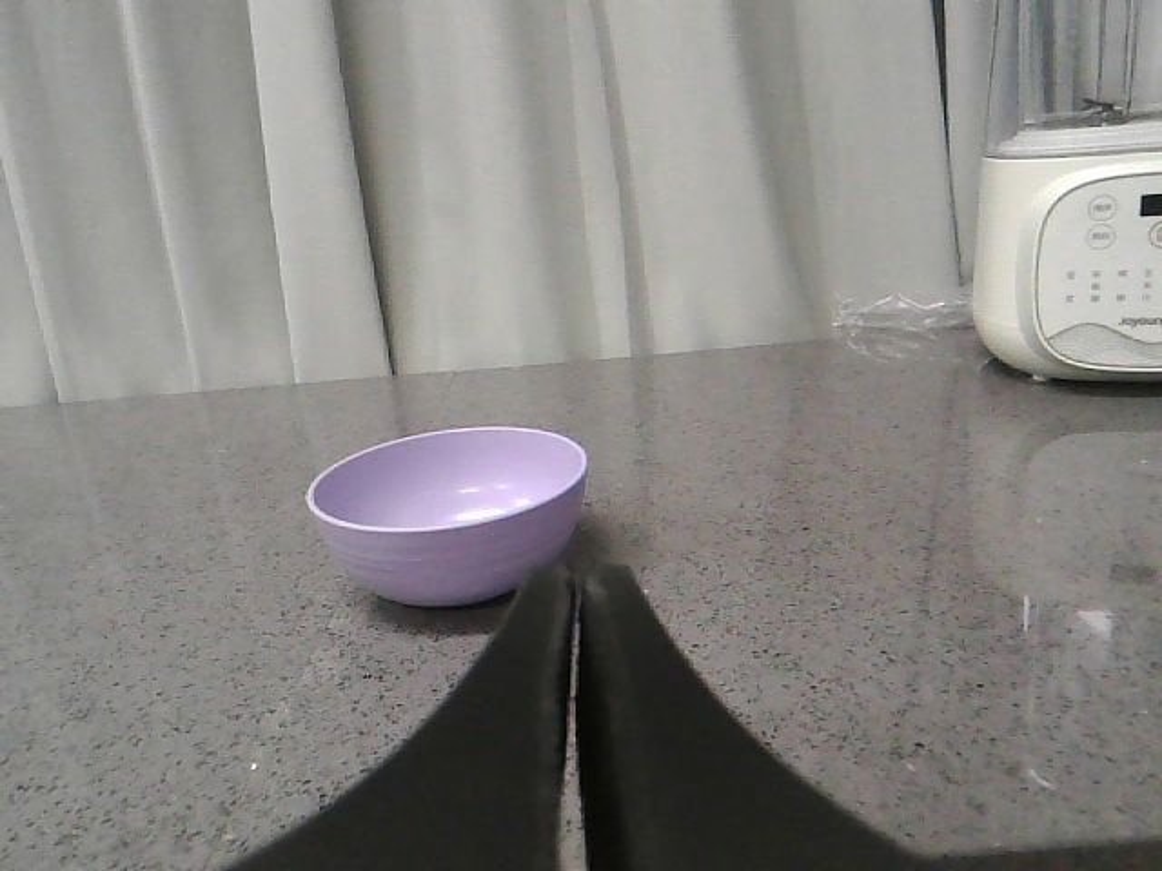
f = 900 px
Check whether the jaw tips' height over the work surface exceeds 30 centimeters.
Nope.
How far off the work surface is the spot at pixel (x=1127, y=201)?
13.5 centimeters.
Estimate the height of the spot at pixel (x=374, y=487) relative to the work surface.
4.1 centimeters.
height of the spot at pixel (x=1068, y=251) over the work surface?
10.4 centimeters.
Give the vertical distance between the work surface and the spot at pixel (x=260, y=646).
0.0 centimeters.
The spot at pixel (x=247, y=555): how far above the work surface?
0.0 centimeters.
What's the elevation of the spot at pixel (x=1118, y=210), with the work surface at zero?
13.0 centimeters.
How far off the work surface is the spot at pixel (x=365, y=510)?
3.4 centimeters.
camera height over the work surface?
20.5 centimeters.
